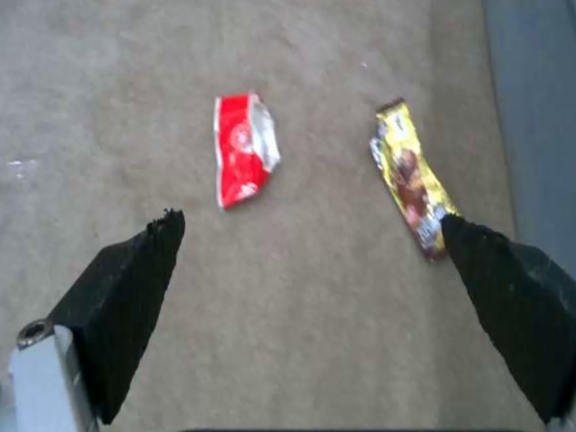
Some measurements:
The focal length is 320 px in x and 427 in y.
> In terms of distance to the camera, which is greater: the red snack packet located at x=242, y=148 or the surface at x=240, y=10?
The surface at x=240, y=10
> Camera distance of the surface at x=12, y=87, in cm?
Roughly 55.4 cm
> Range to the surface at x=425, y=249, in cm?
Roughly 45.7 cm
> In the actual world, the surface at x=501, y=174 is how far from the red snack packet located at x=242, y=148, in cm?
Roughly 42.4 cm
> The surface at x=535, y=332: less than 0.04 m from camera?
No
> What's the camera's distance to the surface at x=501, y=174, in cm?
Roughly 52.7 cm
